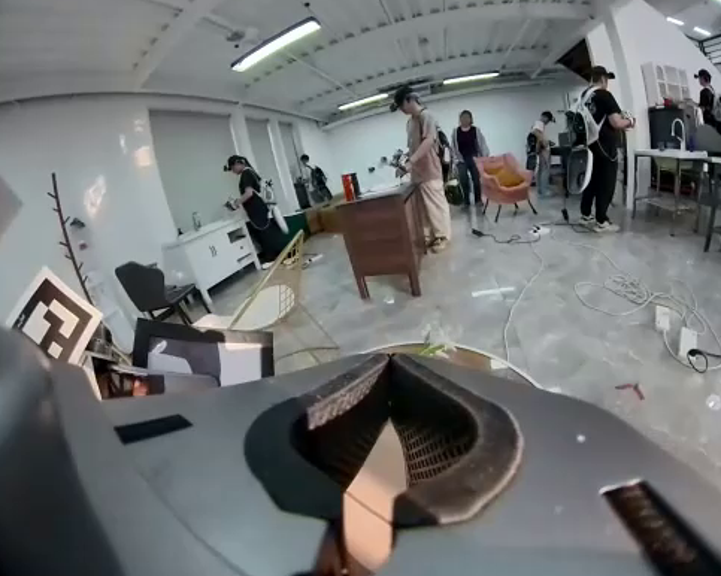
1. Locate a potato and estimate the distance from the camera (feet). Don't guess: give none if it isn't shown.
none
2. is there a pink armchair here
Yes
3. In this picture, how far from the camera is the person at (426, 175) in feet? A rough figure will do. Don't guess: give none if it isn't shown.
6 ft
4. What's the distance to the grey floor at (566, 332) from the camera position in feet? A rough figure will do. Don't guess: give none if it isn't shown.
3 ft
